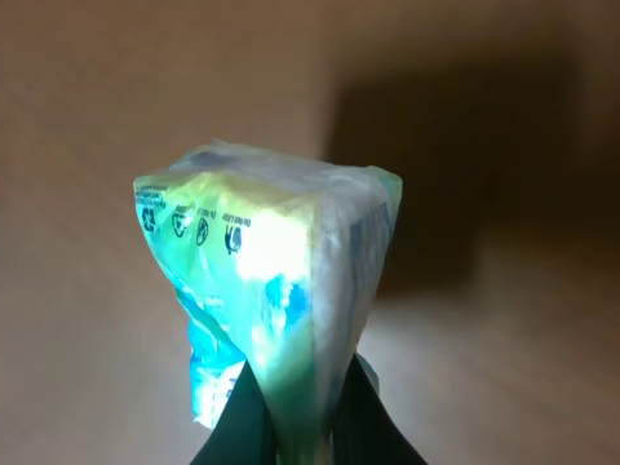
what depth is the spot at (70,206) at
Answer in a sentence.
The depth of the spot at (70,206) is 176 millimeters.
How far is it from the packet near (266,270) over to the spot at (455,31)? Answer in a sentence.
Measured point to point, the packet near (266,270) and the spot at (455,31) are 86 millimeters apart.
How far off is the packet near (266,270) from whoever took this picture? Answer in a sentence.
Seen from the camera, the packet near (266,270) lies at a depth of 65 millimeters.
What is the distance between the camera and the spot at (455,31)? Answer in a sentence.
The distance from the camera to the spot at (455,31) comes out to 111 millimeters.
Tell me how far into the scene the spot at (503,109) sits, measured from the camera. Answer in a sentence.
The spot at (503,109) has a depth from the camera of 110 millimeters.
In this picture, how far from the camera is the spot at (65,291)? Answer in a sentence.
Looking through the camera, the spot at (65,291) is about 188 millimeters away.
Depth reading at the spot at (32,224)? Answer in a sentence.
The picture puts the spot at (32,224) at a depth of 189 millimeters.
